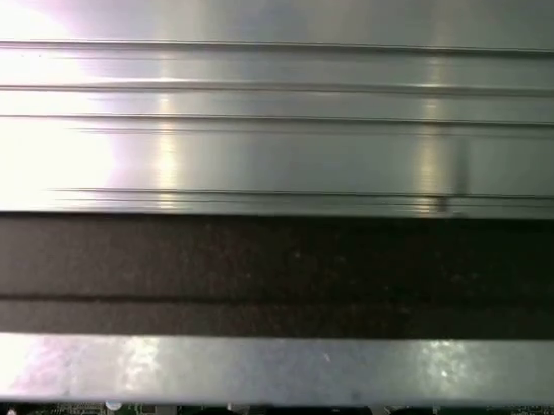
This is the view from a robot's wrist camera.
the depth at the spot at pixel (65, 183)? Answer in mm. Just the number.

218

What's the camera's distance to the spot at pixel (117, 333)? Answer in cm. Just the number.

3.9

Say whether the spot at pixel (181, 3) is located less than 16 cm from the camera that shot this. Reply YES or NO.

NO

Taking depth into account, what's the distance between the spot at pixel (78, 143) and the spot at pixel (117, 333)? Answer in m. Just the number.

0.205

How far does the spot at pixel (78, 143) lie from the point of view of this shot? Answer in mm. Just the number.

216

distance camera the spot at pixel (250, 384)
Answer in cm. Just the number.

4.0

